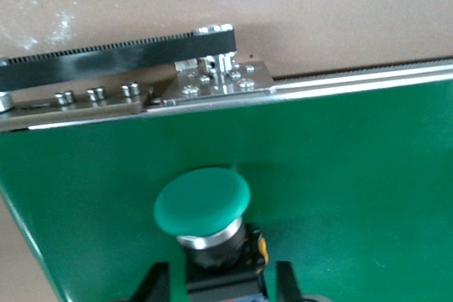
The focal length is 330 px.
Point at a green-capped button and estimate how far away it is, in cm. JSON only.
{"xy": [206, 198], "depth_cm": 13.4}
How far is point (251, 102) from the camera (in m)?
0.132
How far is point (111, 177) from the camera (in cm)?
14.5
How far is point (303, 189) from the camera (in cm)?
15.2
